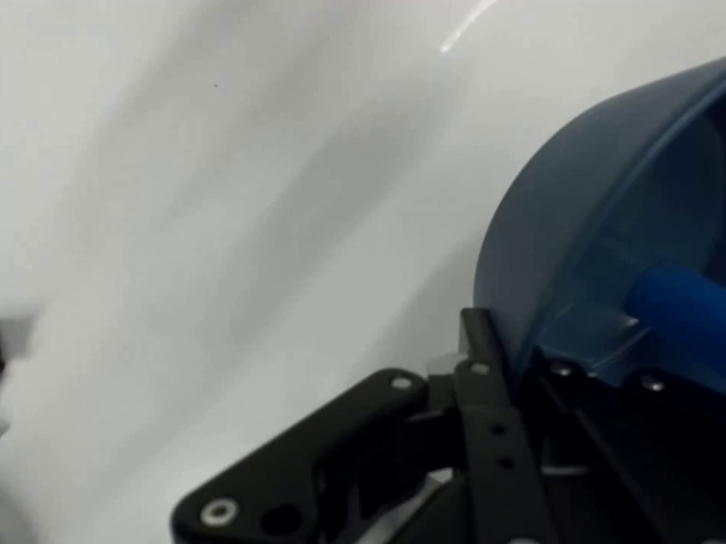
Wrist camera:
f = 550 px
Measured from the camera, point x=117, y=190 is 8.6 inches away.
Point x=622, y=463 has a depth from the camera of 3.4 inches.
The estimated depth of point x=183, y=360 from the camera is 10.2 inches.
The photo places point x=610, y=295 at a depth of 8.0 inches.
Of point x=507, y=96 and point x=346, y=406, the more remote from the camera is point x=507, y=96.
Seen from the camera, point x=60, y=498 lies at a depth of 10.4 inches.
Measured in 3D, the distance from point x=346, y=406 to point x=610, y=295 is 5.2 inches.
